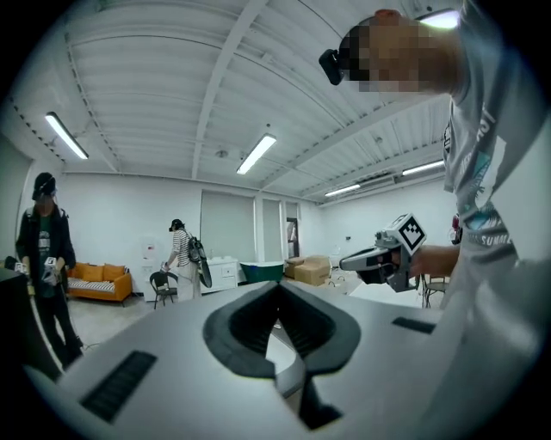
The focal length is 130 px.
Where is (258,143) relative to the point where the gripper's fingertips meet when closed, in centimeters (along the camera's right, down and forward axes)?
(-25.0, -109.8, 147.5)

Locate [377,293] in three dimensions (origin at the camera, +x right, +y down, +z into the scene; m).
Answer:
(1.038, 0.755, 1.036)

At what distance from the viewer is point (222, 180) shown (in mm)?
2973

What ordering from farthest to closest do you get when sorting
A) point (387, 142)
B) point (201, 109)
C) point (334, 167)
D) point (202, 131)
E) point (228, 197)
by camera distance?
1. point (228, 197)
2. point (334, 167)
3. point (387, 142)
4. point (202, 131)
5. point (201, 109)

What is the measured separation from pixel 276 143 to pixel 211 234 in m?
2.459

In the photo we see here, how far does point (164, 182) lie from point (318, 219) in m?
5.256

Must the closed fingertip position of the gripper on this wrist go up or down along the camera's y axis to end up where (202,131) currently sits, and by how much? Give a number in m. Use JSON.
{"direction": "up", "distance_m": 1.235}

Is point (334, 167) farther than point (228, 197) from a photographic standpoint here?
No

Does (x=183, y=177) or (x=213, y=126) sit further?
(x=183, y=177)

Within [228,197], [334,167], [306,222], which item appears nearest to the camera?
[334,167]

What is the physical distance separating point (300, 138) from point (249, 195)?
2179 mm

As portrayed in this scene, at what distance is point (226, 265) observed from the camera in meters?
2.542

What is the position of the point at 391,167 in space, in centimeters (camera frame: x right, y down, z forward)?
(263.5, -123.5, 229.1)

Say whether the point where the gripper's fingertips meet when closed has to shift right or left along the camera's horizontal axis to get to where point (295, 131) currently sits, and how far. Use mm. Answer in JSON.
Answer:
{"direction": "right", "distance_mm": 283}

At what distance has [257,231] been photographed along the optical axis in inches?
141.50

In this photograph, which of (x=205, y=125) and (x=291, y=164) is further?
(x=291, y=164)

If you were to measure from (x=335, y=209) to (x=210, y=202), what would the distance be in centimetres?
446.0

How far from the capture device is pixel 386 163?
2.331 m

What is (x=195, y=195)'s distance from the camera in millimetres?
2784

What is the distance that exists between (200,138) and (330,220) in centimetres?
503.7

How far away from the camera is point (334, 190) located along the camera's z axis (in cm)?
387.0

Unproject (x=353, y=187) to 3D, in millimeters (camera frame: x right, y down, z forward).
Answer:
(2161, -929, 3301)

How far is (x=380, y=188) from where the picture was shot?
342.0cm

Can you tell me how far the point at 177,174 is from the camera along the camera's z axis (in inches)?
93.77

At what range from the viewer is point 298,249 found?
4.732m

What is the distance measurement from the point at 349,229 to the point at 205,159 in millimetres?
4966

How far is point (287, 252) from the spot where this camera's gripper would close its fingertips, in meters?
4.246
